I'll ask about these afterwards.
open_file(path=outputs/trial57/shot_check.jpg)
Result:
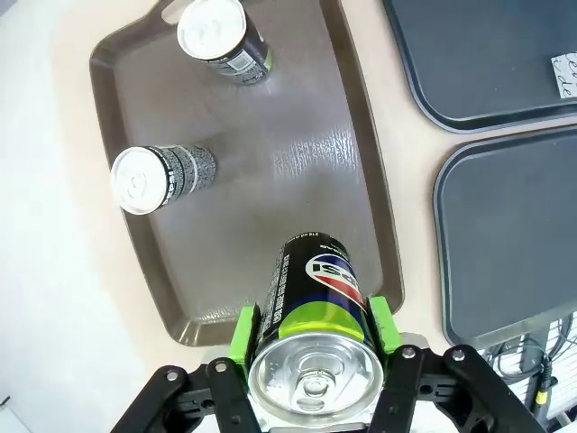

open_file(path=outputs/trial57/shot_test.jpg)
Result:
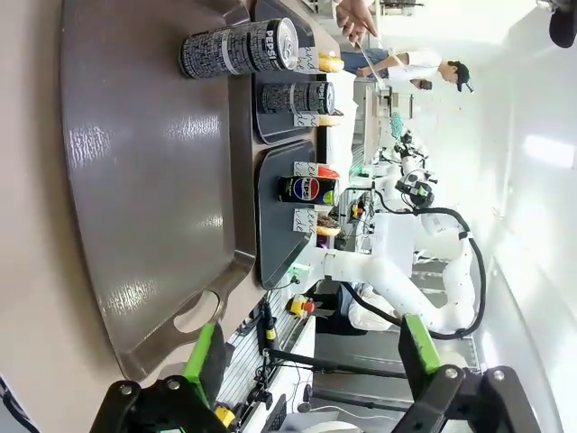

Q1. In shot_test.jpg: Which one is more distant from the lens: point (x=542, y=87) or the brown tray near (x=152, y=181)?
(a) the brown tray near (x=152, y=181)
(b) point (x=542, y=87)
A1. b

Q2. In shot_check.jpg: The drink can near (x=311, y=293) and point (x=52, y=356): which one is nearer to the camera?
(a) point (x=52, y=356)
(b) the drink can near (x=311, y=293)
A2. b

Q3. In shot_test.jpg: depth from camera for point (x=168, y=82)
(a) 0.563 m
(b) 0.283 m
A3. b

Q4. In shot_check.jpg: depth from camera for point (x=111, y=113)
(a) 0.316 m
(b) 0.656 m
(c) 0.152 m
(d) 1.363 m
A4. a

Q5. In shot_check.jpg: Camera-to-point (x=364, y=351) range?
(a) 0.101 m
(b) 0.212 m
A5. a

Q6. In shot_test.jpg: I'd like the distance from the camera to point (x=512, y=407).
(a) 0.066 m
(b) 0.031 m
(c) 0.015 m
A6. a

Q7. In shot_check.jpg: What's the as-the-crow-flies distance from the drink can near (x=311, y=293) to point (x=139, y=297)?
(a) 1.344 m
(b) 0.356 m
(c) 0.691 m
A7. b

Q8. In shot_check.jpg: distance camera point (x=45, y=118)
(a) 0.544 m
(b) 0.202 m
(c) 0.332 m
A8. c

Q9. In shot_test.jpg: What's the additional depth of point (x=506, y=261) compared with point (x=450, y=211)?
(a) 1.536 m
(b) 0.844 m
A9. a

